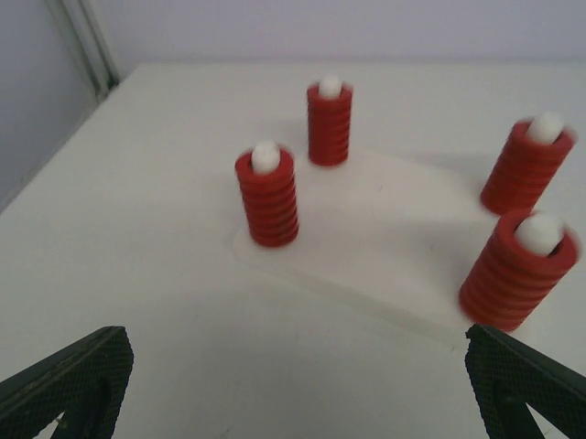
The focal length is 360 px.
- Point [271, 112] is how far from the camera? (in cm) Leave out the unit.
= 33.6
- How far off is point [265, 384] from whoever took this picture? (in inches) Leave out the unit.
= 6.6
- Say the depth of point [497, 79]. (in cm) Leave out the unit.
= 36.1
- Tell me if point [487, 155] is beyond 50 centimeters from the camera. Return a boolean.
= False
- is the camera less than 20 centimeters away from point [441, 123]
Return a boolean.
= False
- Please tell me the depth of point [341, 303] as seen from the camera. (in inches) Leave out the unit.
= 7.6
